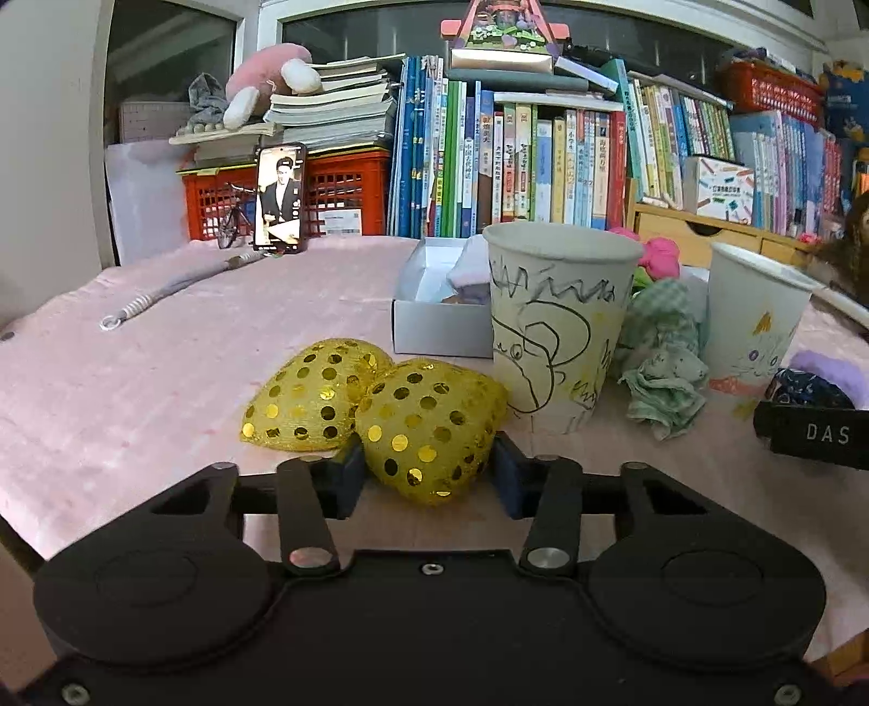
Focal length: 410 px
When the scribbled cup and the yellow pouch are compared by camera distance, the farther is the scribbled cup.
The real-world width of the yellow pouch is close to 5 cm.
The straight-line distance between the yellow pouch at (429, 429) and the scribbled cup at (560, 332) is 7 cm.
